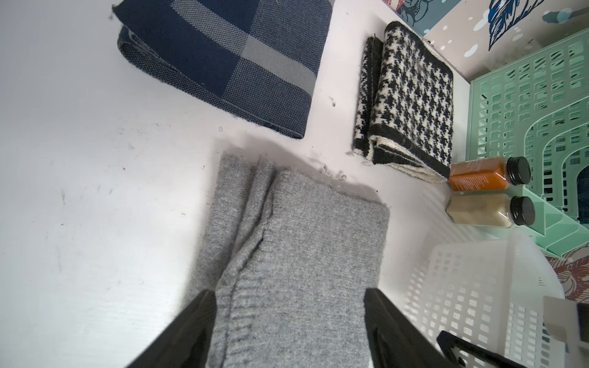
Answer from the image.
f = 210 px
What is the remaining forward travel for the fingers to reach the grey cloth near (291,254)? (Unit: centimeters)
9.8 cm.

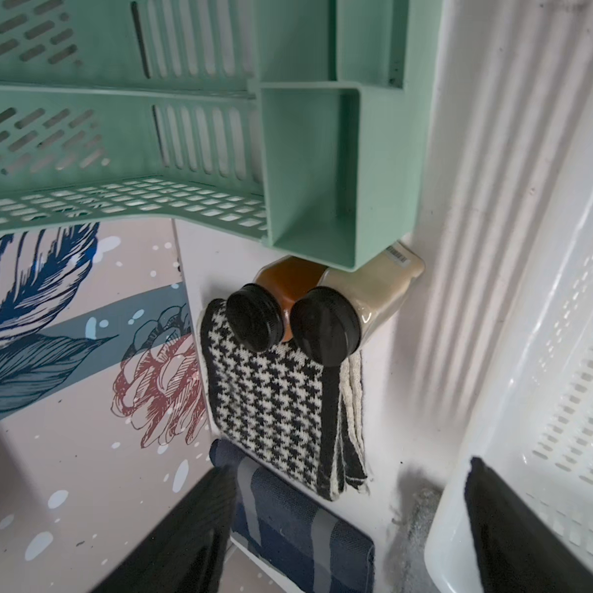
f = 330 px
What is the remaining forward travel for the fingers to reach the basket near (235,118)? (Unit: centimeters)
25.1 cm.

